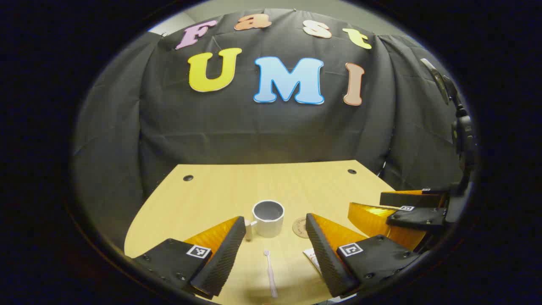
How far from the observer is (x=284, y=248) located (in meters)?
0.273

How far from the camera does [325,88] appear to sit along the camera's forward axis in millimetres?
620

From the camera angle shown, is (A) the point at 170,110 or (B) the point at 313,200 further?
(A) the point at 170,110

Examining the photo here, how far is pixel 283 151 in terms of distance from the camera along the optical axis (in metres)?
0.754

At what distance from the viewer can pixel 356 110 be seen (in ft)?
2.150

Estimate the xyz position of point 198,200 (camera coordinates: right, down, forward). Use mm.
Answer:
(-271, 198, 421)

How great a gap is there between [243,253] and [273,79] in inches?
33.03

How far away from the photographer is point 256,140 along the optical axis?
0.728 metres

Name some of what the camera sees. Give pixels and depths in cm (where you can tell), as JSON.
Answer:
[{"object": "toothpaste", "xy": [311, 257]}, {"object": "desktop", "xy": [211, 190], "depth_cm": 48.4}, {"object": "cup", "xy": [268, 217], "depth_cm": 34.5}]

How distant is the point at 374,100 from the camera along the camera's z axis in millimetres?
604

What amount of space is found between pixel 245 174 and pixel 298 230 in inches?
14.80

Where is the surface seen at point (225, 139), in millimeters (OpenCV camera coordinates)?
(-256, -95, 723)

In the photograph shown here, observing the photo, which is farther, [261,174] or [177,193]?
[261,174]

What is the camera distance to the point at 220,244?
0.256 feet

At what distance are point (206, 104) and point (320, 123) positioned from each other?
0.667 m

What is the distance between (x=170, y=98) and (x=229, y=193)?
31.27 inches

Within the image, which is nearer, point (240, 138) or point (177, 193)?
point (177, 193)

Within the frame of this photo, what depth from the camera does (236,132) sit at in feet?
2.342
